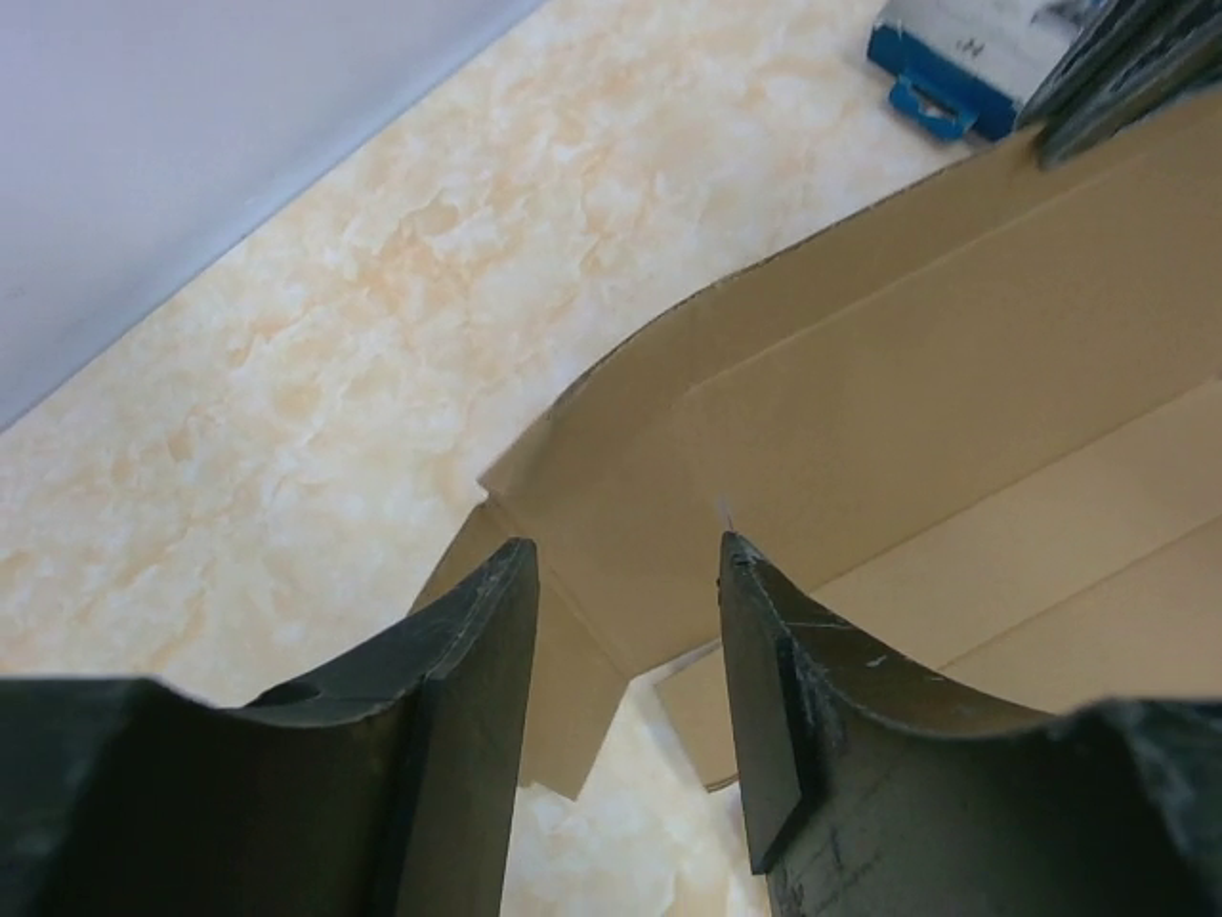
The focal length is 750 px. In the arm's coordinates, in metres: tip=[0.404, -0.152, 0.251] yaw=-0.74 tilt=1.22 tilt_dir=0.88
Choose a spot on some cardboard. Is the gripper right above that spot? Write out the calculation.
Cardboard: pixel (957, 348)
Where the gripper would land: (698, 655)
Error right in the image ≈ 0.097 m
Error up in the image ≈ 0.086 m
Image right, in the arm's axes = (cos(yaw), sin(yaw)) = (cos(-0.74), sin(-0.74)) = (0.738, -0.674)
Image up, in the arm's axes = (-sin(yaw), cos(yaw)) = (0.674, 0.738)
Move = error right * image right + error up * image up = 0.097 * (0.738, -0.674) + 0.086 * (0.674, 0.738) = (0.130, -0.002) m
Goal = tip + move = (0.404, -0.152) + (0.130, -0.002) = (0.534, -0.154) m
Length of the move = sqrt(0.130^2 + (-0.002)^2) = 0.130 m
Lined up (within 0.02 m)? 0.130 >= 0.02, so no
